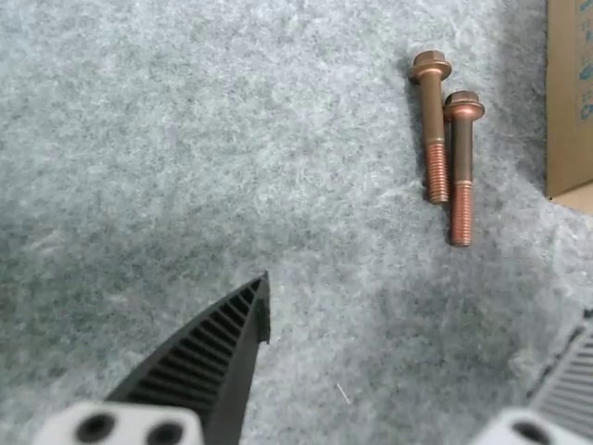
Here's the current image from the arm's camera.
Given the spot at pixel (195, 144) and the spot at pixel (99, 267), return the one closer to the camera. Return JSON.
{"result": "spot at pixel (99, 267)"}
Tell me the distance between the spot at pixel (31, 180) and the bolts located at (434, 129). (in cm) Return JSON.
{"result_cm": 17.4}
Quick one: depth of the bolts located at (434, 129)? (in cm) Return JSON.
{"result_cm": 20.3}
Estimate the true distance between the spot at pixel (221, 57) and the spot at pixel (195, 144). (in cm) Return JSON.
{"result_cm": 4.8}
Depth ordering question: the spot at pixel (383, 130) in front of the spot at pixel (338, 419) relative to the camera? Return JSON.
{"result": false}
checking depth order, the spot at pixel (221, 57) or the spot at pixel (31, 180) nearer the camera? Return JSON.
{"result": "spot at pixel (31, 180)"}
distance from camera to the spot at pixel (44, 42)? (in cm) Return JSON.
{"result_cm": 17.6}
